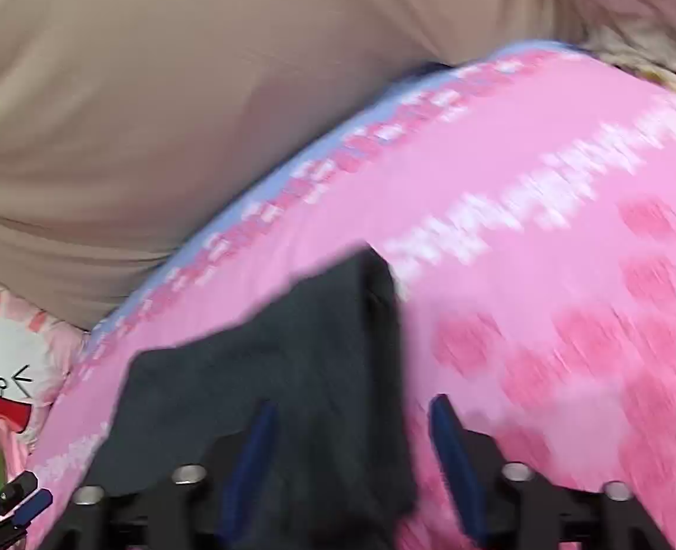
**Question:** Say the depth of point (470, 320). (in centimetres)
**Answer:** It's roughly 19.1 centimetres from the lens.

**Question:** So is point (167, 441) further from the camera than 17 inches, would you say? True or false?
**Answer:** False

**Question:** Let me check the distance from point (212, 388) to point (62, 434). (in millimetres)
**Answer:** It comes to 562 millimetres.

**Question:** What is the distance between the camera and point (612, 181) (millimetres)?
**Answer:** 193 millimetres.

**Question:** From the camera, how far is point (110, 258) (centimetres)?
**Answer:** About 65.8 centimetres from the camera.

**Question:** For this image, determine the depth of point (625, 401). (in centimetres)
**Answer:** Estimated at 10.9 centimetres.

